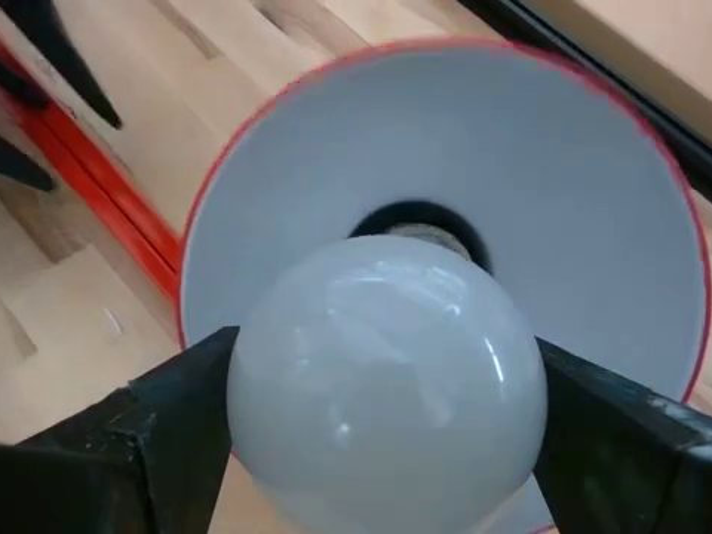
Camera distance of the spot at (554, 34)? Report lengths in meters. It's about 0.354 meters away.
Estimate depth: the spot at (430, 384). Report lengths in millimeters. About 76 millimeters from the camera.
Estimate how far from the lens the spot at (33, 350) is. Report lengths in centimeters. Somewhere near 19.5 centimeters.
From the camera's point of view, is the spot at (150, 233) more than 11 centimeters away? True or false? True
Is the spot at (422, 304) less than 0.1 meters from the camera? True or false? True
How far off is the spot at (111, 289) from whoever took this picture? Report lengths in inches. Close to 8.4 inches.
